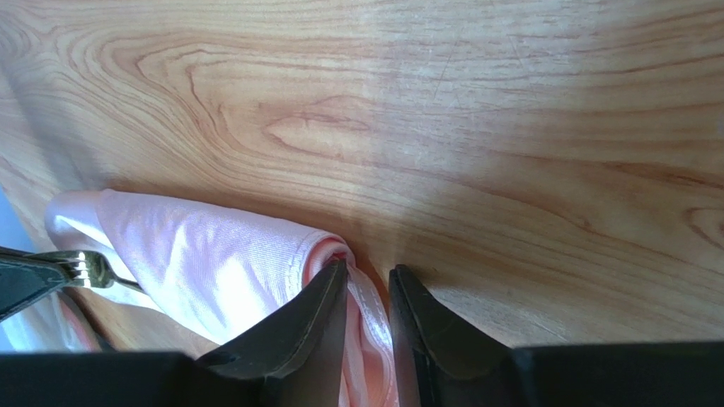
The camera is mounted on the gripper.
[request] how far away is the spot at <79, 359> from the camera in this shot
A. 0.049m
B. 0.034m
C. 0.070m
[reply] B. 0.034m
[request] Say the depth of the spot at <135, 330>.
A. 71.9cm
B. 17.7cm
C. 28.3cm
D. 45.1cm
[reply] D. 45.1cm
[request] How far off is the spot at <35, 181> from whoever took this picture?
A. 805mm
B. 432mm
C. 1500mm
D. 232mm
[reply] B. 432mm
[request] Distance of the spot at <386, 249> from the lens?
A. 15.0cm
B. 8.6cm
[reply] A. 15.0cm
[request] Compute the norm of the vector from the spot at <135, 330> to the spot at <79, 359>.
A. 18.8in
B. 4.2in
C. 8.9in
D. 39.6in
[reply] A. 18.8in
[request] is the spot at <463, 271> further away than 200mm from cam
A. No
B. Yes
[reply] A. No
